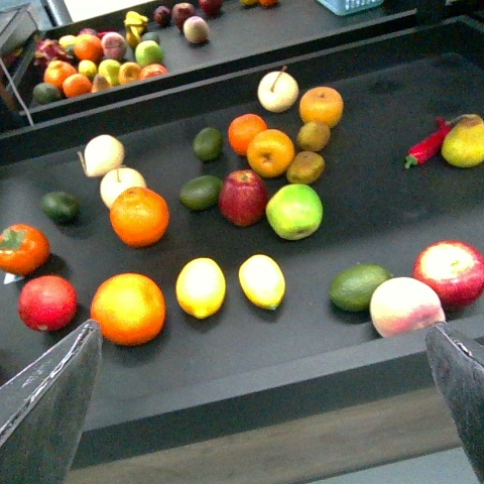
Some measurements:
The image puts the orange at a depth of 51.2 centimetres.
The separation between the fingertips and the lime measures 43.1 centimetres.
To grasp the orange, the jaws have to slide left.
